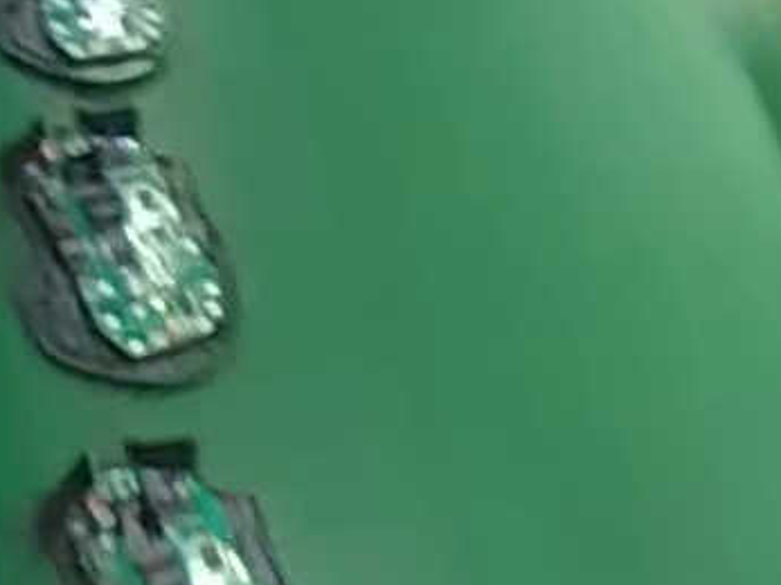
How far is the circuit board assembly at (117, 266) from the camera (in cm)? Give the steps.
Endpoints: (117, 108), (117, 386)
Physical size ≈ 10.0 cm
Apparent size = 386 - 108 = 278 px
Focal length ≈ 1550 px
Distance from the camera = focal length × physical size / apparent size = 1550 × 10.0 / 278 = 55.8 cm
